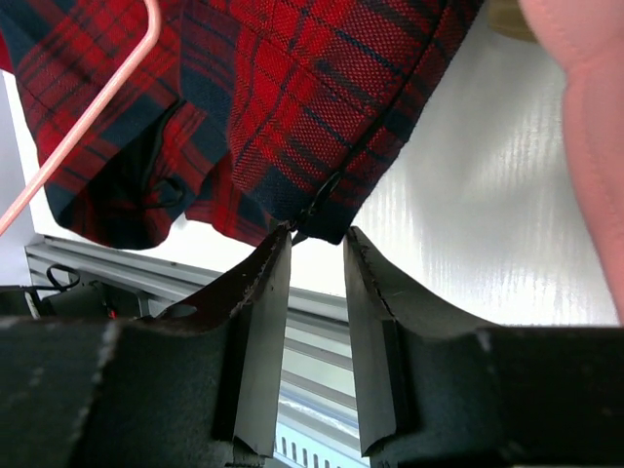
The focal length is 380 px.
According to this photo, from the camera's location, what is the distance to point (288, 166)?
0.121 metres

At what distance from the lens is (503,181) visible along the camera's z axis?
0.184 m

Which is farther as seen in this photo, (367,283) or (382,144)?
(382,144)

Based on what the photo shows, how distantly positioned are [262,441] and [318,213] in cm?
6.8

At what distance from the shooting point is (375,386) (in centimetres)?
7.2

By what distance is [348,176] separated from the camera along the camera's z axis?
12.0 centimetres

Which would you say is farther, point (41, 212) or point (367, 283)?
point (41, 212)

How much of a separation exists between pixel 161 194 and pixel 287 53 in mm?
233

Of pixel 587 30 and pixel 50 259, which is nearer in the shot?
pixel 587 30

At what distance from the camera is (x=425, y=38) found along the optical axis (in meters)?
0.101

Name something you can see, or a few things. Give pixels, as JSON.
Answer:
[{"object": "hanger", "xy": [88, 117]}]

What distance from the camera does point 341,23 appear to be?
10.0 cm

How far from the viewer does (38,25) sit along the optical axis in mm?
221

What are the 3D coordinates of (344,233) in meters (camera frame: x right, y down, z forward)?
(0.010, -0.001, 0.133)

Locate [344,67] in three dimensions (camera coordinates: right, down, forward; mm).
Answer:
(8, -46, 104)

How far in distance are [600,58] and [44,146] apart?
28.7cm

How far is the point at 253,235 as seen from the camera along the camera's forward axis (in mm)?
286

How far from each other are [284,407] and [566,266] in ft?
0.718
